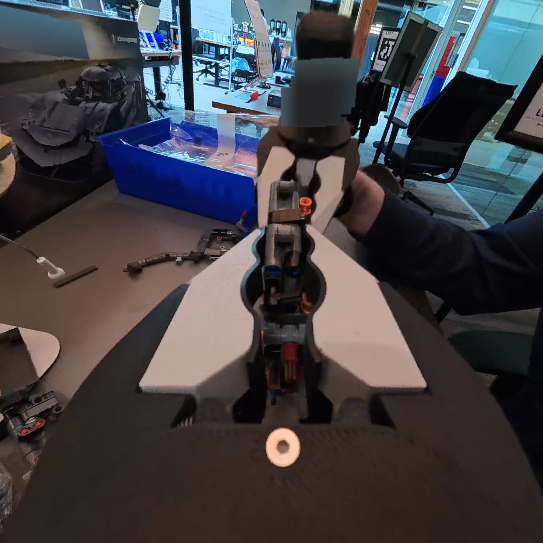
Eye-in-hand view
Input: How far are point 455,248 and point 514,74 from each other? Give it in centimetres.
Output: approximately 355.6 cm
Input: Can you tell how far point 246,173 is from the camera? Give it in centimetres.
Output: approximately 53.2 cm
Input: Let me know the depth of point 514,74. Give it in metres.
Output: approximately 2.474 m
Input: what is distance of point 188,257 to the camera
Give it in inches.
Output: approximately 16.1 in
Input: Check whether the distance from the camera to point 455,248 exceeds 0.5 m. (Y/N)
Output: N
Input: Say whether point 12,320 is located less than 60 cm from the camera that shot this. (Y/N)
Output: Y
